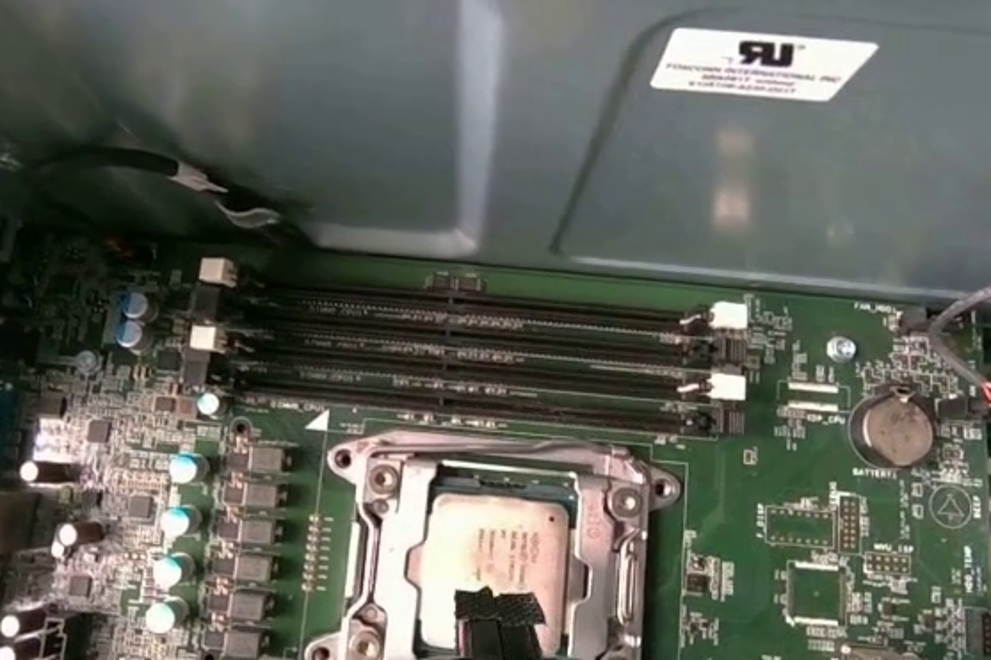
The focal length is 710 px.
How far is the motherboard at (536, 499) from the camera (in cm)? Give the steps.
True size ~ 28.1 cm
Edge pixels: (38, 499), (986, 499)
Apparent size = 986 - 38 = 948 px
Depth = focal length * true size / apparent size = 710 * 28.1 / 948 = 21.0 cm
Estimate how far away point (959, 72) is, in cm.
10.7
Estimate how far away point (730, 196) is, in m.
0.158
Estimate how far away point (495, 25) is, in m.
0.108
